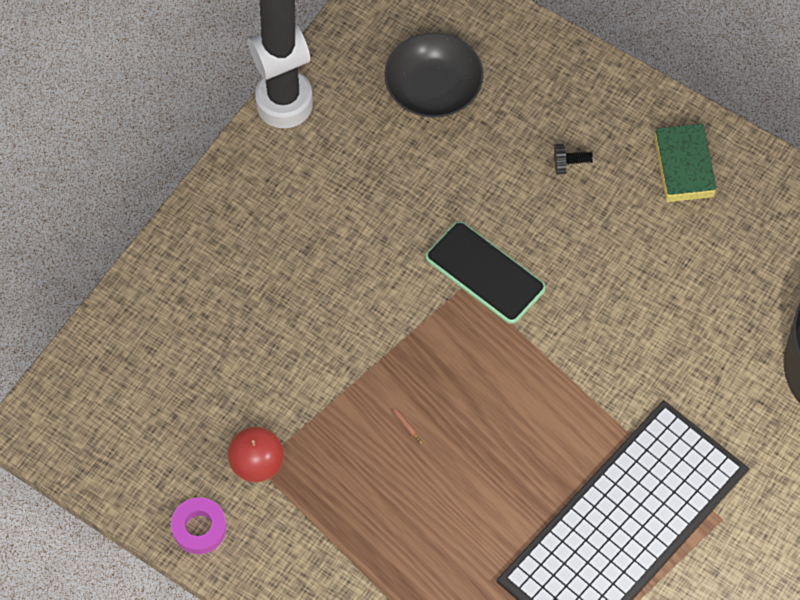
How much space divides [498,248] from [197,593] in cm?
56.3

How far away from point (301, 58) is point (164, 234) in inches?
10.96

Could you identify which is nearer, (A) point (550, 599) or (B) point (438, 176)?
(A) point (550, 599)

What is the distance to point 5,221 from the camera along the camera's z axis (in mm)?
3451

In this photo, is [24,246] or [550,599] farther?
[24,246]

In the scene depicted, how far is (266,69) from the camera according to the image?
2.68 meters

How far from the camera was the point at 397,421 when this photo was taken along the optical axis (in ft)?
8.65

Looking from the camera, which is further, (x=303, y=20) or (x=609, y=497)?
(x=303, y=20)

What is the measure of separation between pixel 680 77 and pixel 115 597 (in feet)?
4.00

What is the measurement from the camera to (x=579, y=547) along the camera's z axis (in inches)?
100.43

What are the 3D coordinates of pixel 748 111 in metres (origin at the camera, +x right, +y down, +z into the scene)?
(0.554, -0.300, 3.526)

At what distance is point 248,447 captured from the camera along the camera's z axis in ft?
8.39

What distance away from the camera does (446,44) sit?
284.0 centimetres

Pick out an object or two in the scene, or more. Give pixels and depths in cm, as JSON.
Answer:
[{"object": "bowl", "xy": [433, 74], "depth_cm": 284.0}, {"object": "bolt", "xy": [569, 158], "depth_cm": 276.4}]

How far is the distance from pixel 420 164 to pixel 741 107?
35.99 inches

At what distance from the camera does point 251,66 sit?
11.709 ft

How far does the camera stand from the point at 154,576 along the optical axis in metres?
3.20

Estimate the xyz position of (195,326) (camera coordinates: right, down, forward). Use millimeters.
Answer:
(-248, 32, 2694)
